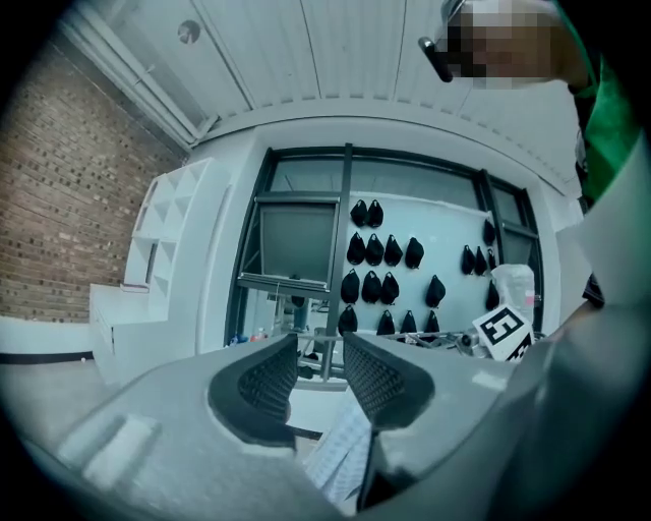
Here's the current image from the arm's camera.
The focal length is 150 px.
Distance between point [423, 323] and point [208, 276] please
[inches]
Approx. 71.1 inches.
Does point [363, 292] fall at a range of less than 30 inches from the camera?
No.
Determine whether point [268, 293] is located at a distance greater than 100 inches from the camera.
No.
What's the distance to point [208, 276] from the camera position? [inches]
Approx. 40.9 inches.
Would you say point [415, 297] lies more than 23 inches from where the camera is?
Yes.
